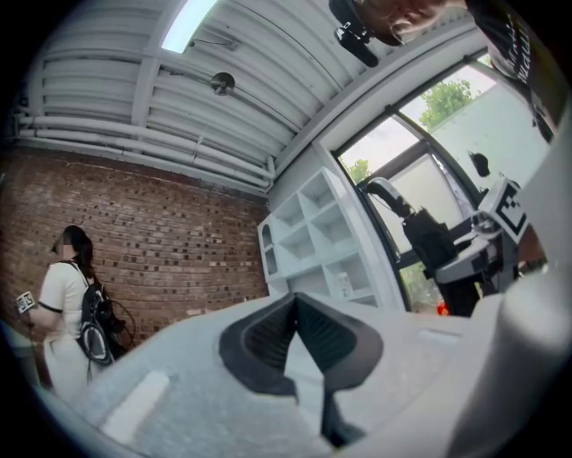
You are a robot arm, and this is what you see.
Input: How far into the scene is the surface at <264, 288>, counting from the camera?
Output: It's about 1337 mm away.
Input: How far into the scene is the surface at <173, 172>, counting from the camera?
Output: It's about 1180 mm away.
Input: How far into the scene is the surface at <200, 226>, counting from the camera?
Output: It's about 1185 mm away.
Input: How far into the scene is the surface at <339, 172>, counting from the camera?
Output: It's about 1216 mm away.
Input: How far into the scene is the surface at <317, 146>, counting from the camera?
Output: It's about 1399 mm away.
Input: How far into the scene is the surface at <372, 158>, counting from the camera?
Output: It's about 1246 mm away.
